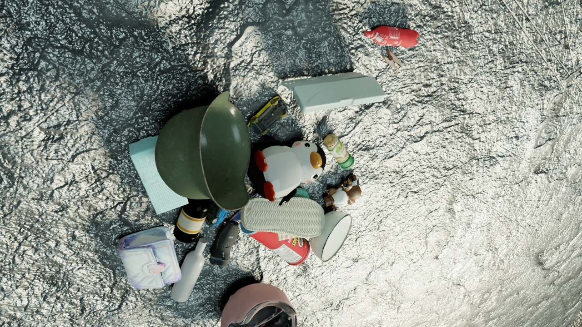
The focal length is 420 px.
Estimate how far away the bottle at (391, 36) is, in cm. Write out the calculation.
Opposite edges: (363, 33), (417, 40)
Physical span ≈ 12.3 cm
Apparent span = sqrt((417 - 363)^2 + (40 - 33)^2) = 54 px
Depth = focal length * physical span / apparent span = 420 * 12.3 / 54 = 95.7 cm
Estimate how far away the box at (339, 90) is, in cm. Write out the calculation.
Opposite edges: (281, 82), (385, 97)
Physical span ≈ 22.7 cm
Apparent span = sqrt((385 - 281)^2 + (97 - 82)^2) = 105 px
Depth = focal length * physical span / apparent span = 420 * 22.7 / 105 = 90.8 cm
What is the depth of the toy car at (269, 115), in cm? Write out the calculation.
Opposite edges: (253, 130), (284, 102)
Physical span ≈ 9.6 cm
Apparent span = sqrt((284 - 253)^2 + (130 - 102)^2) = 42 px
Depth = focal length * physical span / apparent span = 420 * 9.6 / 42 = 96.0 cm
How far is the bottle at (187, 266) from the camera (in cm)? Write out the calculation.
Opposite edges: (204, 237), (176, 301)
Physical span ≈ 18.3 cm
Apparent span = sqrt((204 - 176)^2 + (301 - 237)^2) = 70 px
Depth = focal length * physical span / apparent span = 420 * 18.3 / 70 = 109.8 cm
